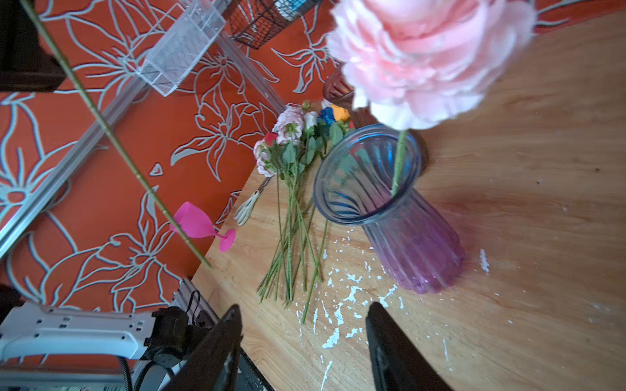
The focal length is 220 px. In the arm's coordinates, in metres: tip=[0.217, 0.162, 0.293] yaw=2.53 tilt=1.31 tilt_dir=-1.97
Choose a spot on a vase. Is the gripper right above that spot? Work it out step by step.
Vase: pixel (414, 239)
Where the gripper would land: (450, 374)
Gap right in the image ≈ 0.032 m (measured in the arm's xy plane; from this camera angle, the point appears left of the landing spot)
Gap up in the image ≈ 0.093 m
Image right, in the arm's axes = (cos(yaw), sin(yaw)) = (cos(2.53), sin(2.53)) = (-0.819, 0.574)
Image up, in the arm's axes = (-sin(yaw), cos(yaw)) = (-0.574, -0.819)
Move = gap right × image right + gap up × image up = 0.032 × (-0.819, 0.574) + 0.093 × (-0.574, -0.819) = (-0.080, -0.058) m
Goal = tip + move = (0.217, 0.162) + (-0.080, -0.058) = (0.137, 0.104) m
Length of the move = √((-0.080)² + (-0.058)²) = 0.099 m
Lined up (within 0.02 m)? 0.099 ≥ 0.02, so no
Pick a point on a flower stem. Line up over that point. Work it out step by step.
Flower stem: pixel (398, 162)
Where the gripper would land: (450, 374)
Gap right in the image ≈ 0.054 m (measured in the arm's xy plane; from this camera angle, the point appears left of the landing spot)
Gap up in the image ≈ 0.105 m
Image right, in the arm's axes = (cos(yaw), sin(yaw)) = (cos(2.53), sin(2.53)) = (-0.819, 0.574)
Image up, in the arm's axes = (-sin(yaw), cos(yaw)) = (-0.574, -0.819)
Move = gap right × image right + gap up × image up = 0.054 × (-0.819, 0.574) + 0.105 × (-0.574, -0.819) = (-0.104, -0.055) m
Goal = tip + move = (0.217, 0.162) + (-0.104, -0.055) = (0.113, 0.107) m
Length of the move = √((-0.104)² + (-0.055)²) = 0.118 m
Lined up before moving (within 0.02 m)? 0.118 ≥ 0.02, so no
